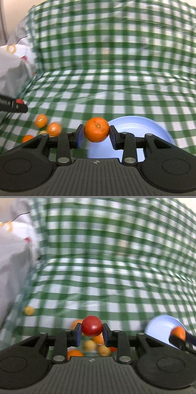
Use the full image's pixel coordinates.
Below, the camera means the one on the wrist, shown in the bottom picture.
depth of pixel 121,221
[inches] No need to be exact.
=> Around 15 in.
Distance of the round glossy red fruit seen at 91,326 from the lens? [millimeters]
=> Around 139 mm.
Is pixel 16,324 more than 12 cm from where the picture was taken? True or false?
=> True.
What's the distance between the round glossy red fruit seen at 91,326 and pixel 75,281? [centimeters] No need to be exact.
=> Around 26 cm.
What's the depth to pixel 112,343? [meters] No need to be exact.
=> Around 0.10 m.
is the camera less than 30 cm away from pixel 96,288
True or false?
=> False.
